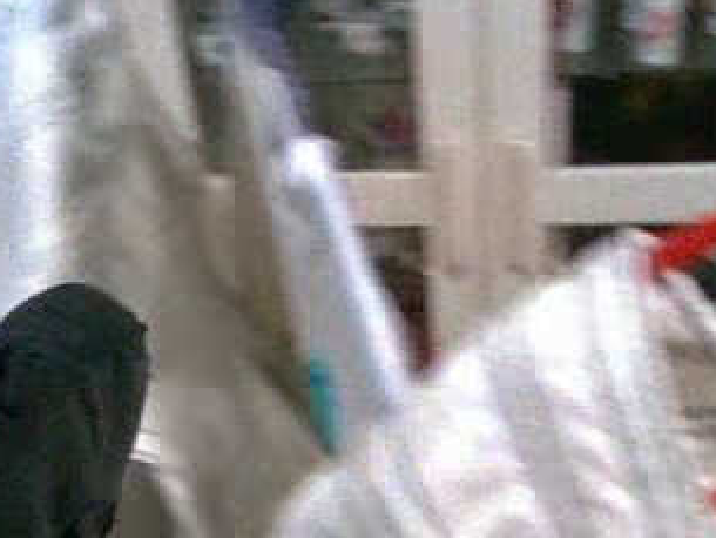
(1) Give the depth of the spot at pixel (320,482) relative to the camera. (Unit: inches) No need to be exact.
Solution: The depth is 9 inches.
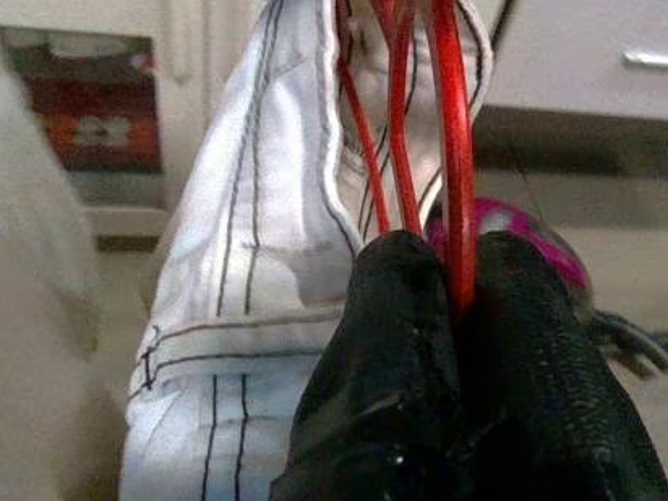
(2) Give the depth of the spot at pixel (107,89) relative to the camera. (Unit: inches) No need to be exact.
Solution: The depth is 35 inches.
